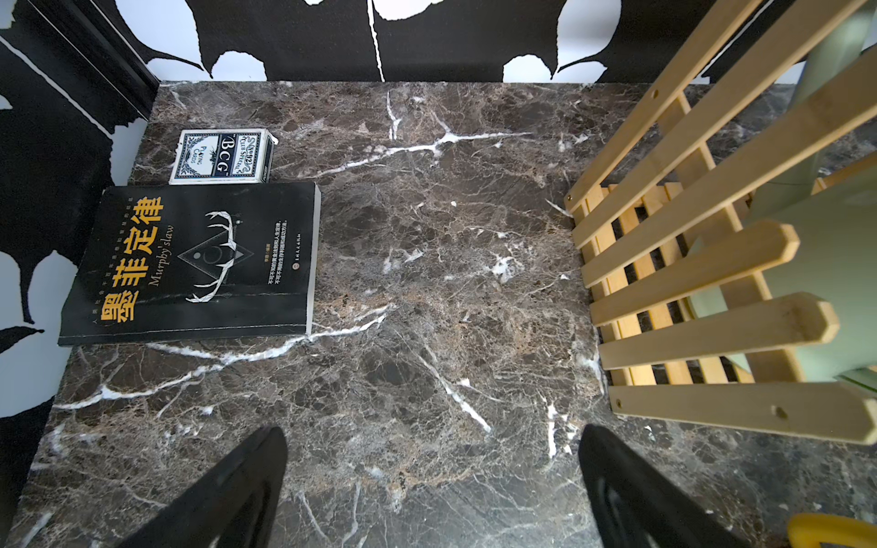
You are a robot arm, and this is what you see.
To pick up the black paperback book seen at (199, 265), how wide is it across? ~14.8 cm.
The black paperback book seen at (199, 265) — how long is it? ~21.4 cm.
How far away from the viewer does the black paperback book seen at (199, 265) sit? ~28.6 cm.
